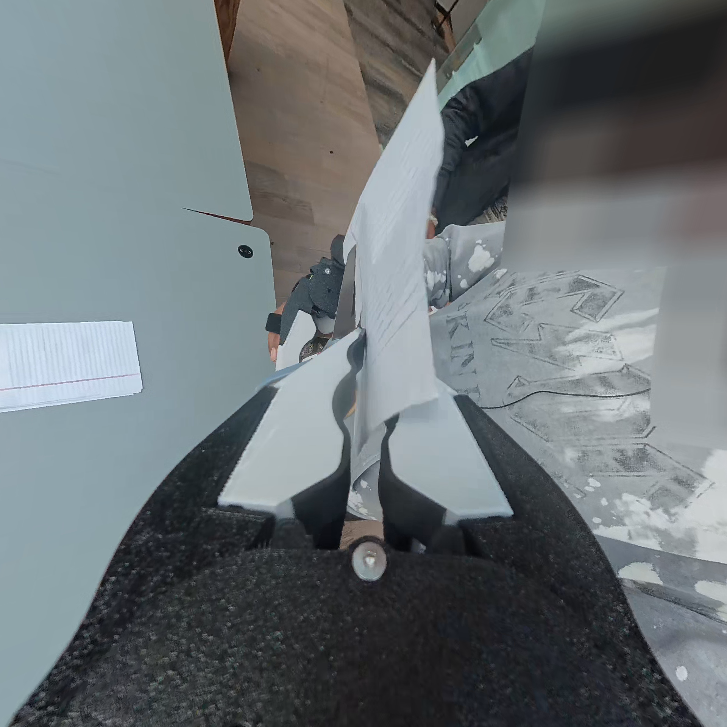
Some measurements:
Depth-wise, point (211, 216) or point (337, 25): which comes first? point (211, 216)
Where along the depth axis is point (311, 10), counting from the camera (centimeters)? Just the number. 245.4
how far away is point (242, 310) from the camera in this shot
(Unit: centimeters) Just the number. 69.2
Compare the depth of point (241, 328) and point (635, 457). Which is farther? point (241, 328)
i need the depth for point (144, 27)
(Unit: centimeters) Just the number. 75.5
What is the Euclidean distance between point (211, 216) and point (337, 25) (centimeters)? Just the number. 318.8
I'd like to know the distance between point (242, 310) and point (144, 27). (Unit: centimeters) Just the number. 76.2
